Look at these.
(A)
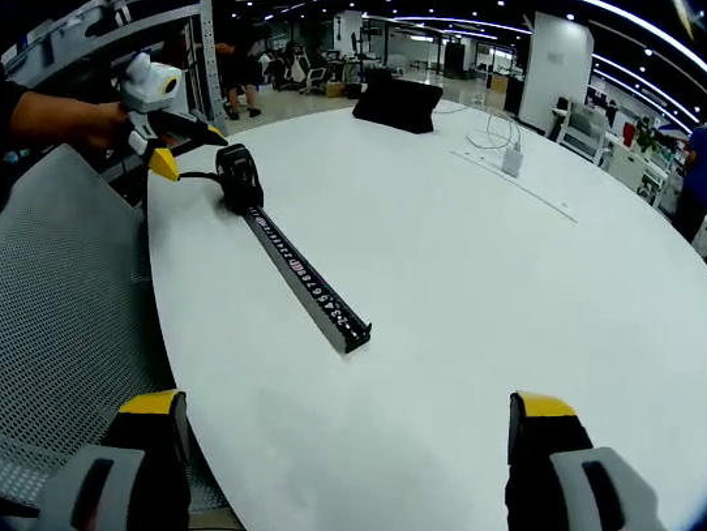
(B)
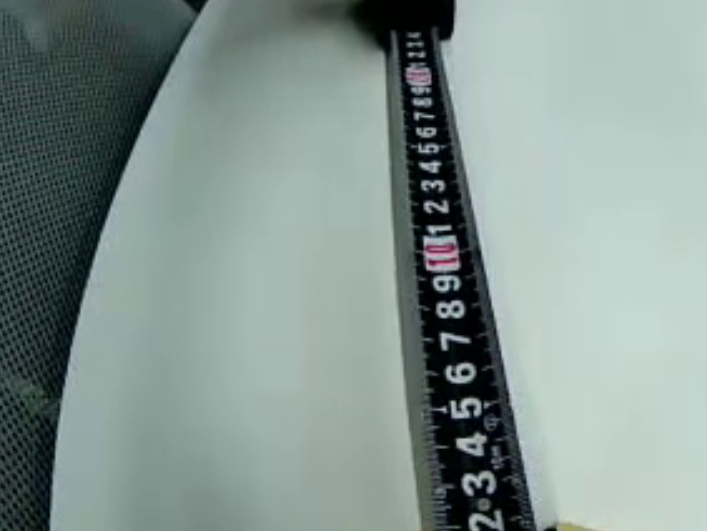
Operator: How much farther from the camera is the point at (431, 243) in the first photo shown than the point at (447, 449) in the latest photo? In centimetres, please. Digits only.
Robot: 19.3
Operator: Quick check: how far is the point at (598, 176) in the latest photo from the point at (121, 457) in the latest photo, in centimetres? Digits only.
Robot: 19.7
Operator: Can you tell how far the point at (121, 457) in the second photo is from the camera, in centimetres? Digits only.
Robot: 16.2
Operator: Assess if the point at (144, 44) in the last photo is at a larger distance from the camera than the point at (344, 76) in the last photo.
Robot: Yes.
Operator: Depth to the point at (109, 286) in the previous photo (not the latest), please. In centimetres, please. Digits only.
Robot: 21.7
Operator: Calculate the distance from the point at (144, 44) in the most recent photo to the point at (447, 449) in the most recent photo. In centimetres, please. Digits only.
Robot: 33.5
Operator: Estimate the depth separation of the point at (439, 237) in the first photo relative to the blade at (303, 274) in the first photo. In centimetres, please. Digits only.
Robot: 6.3
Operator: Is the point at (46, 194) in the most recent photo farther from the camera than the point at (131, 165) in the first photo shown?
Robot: No.
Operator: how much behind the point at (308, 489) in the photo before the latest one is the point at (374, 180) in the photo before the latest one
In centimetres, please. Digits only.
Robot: 28.7
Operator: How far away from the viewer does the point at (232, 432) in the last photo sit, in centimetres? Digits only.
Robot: 15.7
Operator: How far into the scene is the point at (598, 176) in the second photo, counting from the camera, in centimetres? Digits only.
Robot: 17.9
